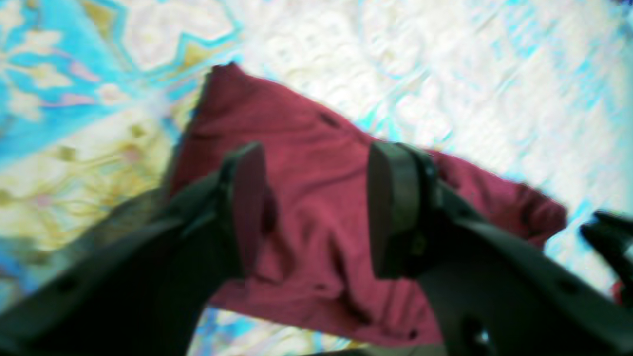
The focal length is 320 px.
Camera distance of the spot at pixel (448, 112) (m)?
0.346 m.
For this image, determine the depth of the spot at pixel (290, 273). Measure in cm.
20.7 cm.
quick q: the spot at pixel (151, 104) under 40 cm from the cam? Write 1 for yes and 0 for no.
1
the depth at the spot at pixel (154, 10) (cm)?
19.4 cm.
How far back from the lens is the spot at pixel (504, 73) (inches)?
16.4 in.
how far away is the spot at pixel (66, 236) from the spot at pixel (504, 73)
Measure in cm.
48.4 cm.
